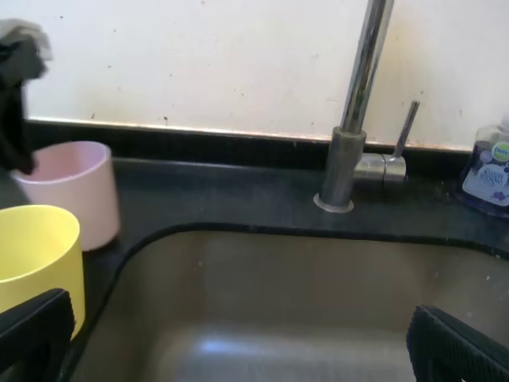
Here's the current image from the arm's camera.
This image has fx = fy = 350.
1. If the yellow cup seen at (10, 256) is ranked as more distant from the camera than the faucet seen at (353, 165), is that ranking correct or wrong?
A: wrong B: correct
A
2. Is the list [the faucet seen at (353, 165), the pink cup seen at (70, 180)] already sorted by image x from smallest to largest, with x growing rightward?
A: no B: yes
A
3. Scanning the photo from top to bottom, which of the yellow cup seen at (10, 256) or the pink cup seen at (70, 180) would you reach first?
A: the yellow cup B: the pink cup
B
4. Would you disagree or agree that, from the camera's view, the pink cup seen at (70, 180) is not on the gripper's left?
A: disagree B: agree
A
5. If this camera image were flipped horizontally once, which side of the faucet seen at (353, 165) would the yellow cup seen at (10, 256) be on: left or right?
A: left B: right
B
